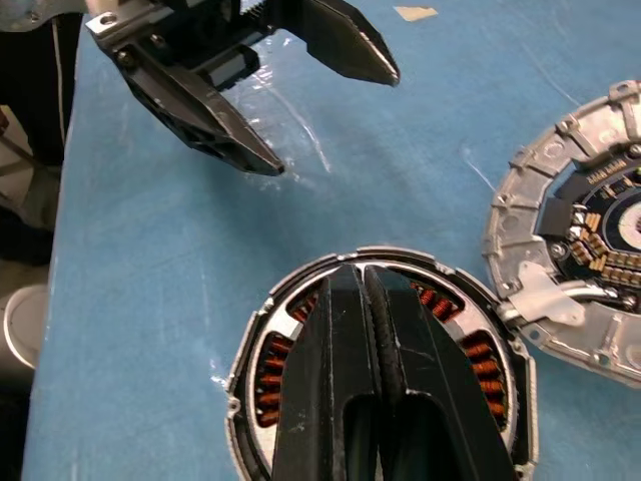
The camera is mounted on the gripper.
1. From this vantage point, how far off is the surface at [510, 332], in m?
0.118 meters, roughly.
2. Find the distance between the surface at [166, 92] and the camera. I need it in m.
Approximately 0.154 meters.
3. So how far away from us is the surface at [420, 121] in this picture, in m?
The depth is 0.242 meters.
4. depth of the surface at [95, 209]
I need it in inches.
It's about 10.0 inches away.
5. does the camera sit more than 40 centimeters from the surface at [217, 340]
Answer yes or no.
no
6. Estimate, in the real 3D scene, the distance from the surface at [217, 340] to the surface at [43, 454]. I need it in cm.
My estimate is 8.6 centimeters.
